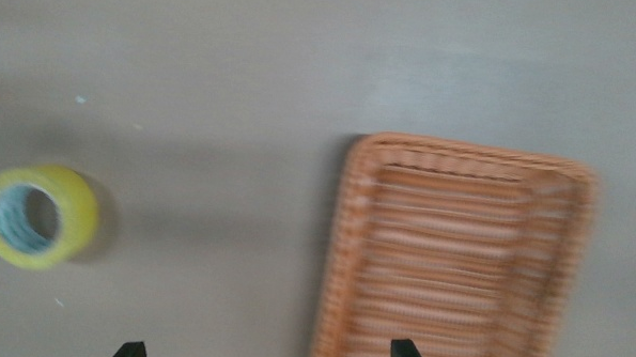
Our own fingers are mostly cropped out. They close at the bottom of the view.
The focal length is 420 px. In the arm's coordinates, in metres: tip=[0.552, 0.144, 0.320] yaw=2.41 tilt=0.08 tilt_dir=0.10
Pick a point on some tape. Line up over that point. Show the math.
Tape: pixel (8, 230)
Going straight down, the gripper lands at: (299, 202)
Gap right in the image ≈ -0.322 m
Gap up in the image ≈ -0.024 m
Image right, in the arm's axes = (cos(yaw), sin(yaw)) = (cos(2.41), sin(2.41)) = (-0.744, 0.668)
Image up, in the arm's axes = (-sin(yaw), cos(yaw)) = (-0.668, -0.744)
Move = gap right · image right + gap up · image up = -0.322 · (-0.744, 0.668) + (-0.024) · (-0.668, -0.744) = (0.256, -0.197) m
New position = tip + move = (0.552, 0.144) + (0.256, -0.197) = (0.808, -0.053) m
Distance to move = √(0.256² + (-0.197)²) = 0.323 m
Lined up before the move (within 0.02 m)? 0.323 ≥ 0.02, so no
